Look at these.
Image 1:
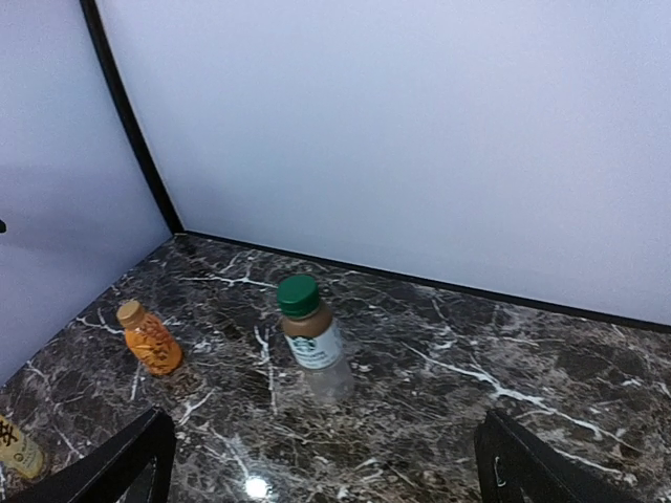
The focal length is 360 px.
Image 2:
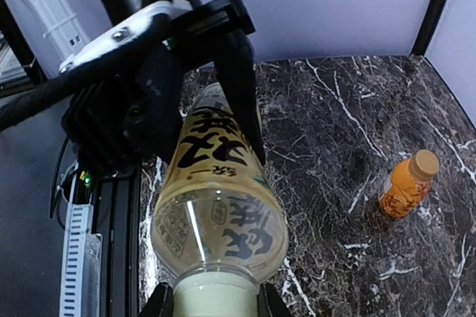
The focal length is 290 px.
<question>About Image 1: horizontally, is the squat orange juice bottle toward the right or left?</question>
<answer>left</answer>
